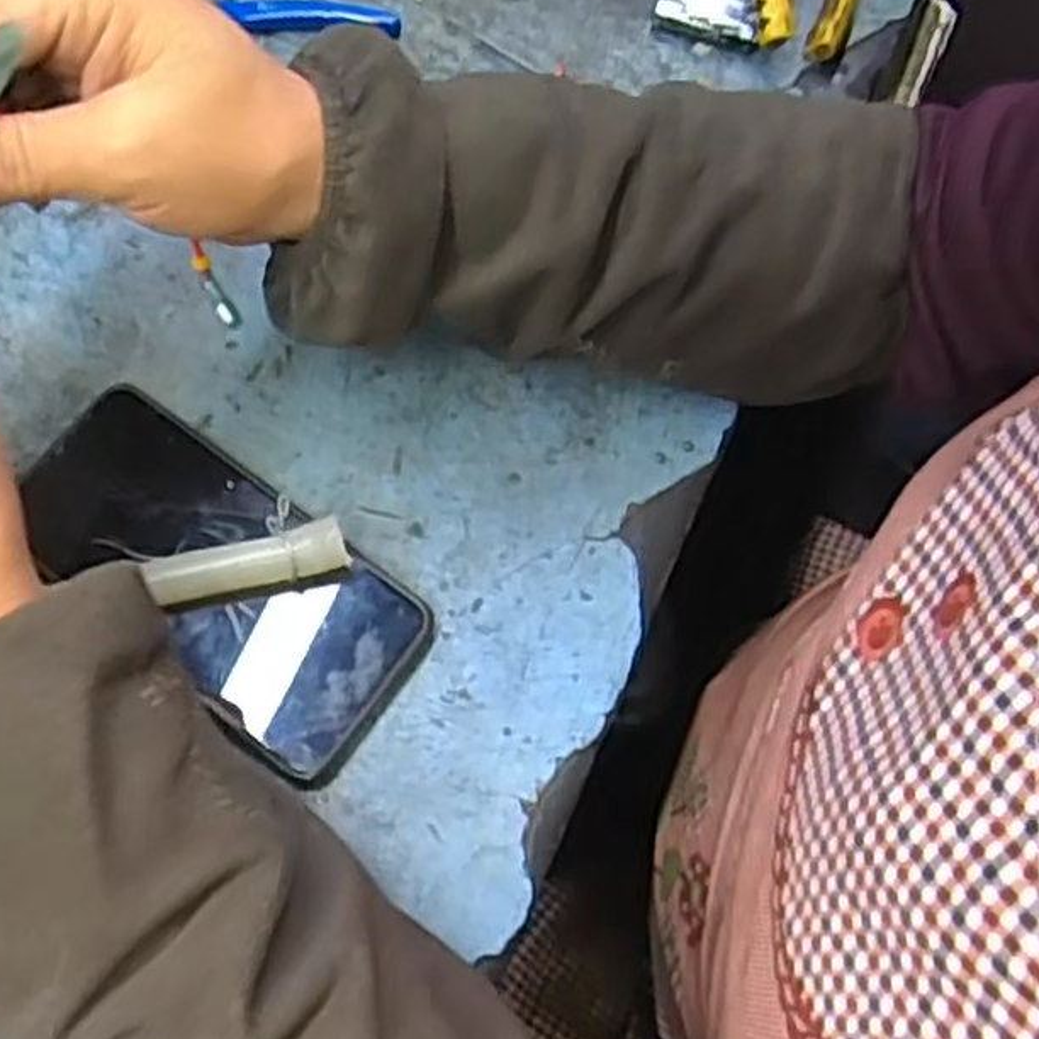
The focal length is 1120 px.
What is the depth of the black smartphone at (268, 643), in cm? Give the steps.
Opposite edges: (48, 447), (384, 712)
Physical span across the line of sight ≈ 16.0 cm
Span in pixels = √((384 - 48)² + (712 - 447)²) = 428 px
Depth = focal length × physical span / span in pixels = 1120 × 16.0 / 428 = 41.9 cm
